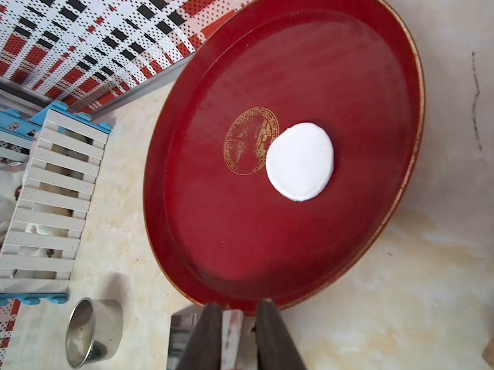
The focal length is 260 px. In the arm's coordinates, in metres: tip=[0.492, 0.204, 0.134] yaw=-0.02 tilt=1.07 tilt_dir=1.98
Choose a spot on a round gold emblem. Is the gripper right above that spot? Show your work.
Round gold emblem: at (248, 141)
Where the gripper would land: (342, 320)
Error right in the image ≈ -0.067 m
Error up in the image ≈ 0.156 m
Image right, in the arm's axes = (cos(yaw), sin(yaw)) = (cos(-0.02), sin(-0.02)) = (1.000, -0.020)
Image up, in the arm's axes = (-sin(yaw), cos(yaw)) = (0.020, 1.000)
Move = error right × image right + error up × image up = -0.067 × (1.000, -0.020) + 0.156 × (0.020, 1.000) = (-0.064, 0.157) m
Target = tip + move = (0.492, 0.204) + (-0.064, 0.157) = (0.428, 0.361) m
Distance to move = √((-0.064)² + 0.157²) = 0.170 m
Lined up (within 0.02 m)? 0.170 ≥ 0.02, so no
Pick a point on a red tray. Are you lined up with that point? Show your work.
Red tray: at (224, 236)
Where the gripper would land: (342, 320)
Error right in the image ≈ -0.102 m
Error up in the image ≈ 0.067 m
Image right, in the arm's axes = (cos(yaw), sin(yaw)) = (cos(-0.02), sin(-0.02)) = (1.000, -0.020)
Image up, in the arm's axes = (-sin(yaw), cos(yaw)) = (0.020, 1.000)
Move = error right × image right + error up × image up = -0.102 × (1.000, -0.020) + 0.067 × (0.020, 1.000) = (-0.101, 0.069) m
Target = tip + move = (0.492, 0.204) + (-0.101, 0.069) = (0.391, 0.273) m
Distance to move = √((-0.101)² + 0.069²) = 0.122 m
Lined up (within 0.02 m)? 0.122 ≥ 0.02, so no
